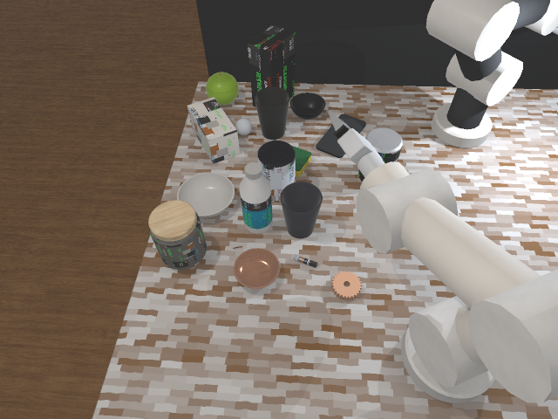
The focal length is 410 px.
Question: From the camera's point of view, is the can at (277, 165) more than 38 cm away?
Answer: Yep

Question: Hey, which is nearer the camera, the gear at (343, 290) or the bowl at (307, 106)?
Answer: gear

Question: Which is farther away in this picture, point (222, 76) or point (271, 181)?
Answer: point (222, 76)

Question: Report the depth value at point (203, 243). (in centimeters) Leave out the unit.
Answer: 75.8

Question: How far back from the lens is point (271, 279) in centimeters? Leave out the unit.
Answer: 73.7

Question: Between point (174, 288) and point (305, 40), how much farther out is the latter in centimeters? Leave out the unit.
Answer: 44.1

